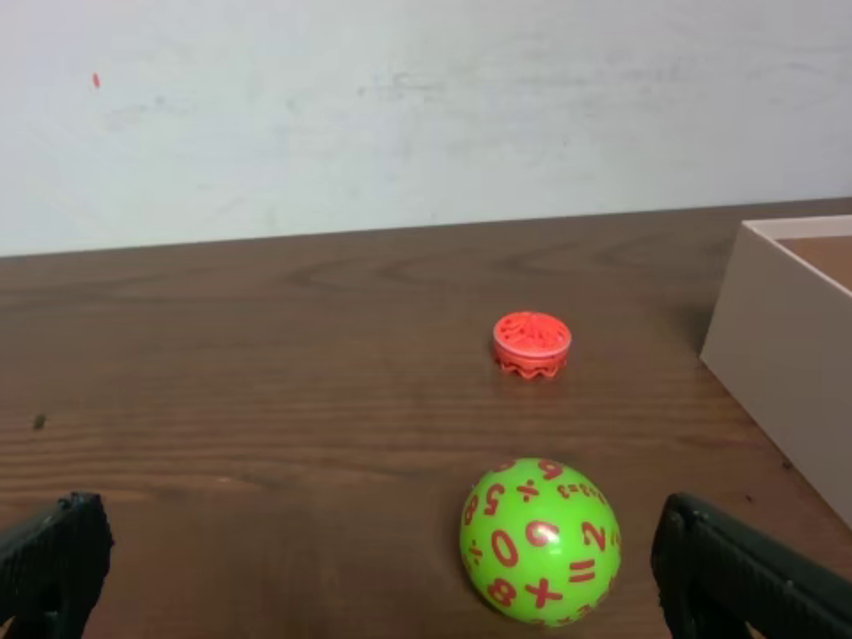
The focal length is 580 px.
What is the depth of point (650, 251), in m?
0.538
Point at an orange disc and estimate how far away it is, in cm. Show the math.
Pixel: (531, 334)
Edges: (494, 345), (568, 345)
Span in pixels = 568 - 494 = 74 px
Physical span ~ 4.9 cm
Distance from the camera = focal length * physical span / span in pixels = 580 * 4.9 / 74 = 38.4 cm
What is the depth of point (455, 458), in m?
0.329
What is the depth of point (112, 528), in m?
0.299
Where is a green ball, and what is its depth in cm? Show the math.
Pixel: (538, 520)
Edges: (460, 529), (619, 553)
Span in pixels = sqrt((619 - 460)**2 + (553 - 529)**2) = 161 px
Physical span ~ 6.1 cm
Distance from the camera = focal length * physical span / span in pixels = 580 * 6.1 / 161 = 22.0 cm
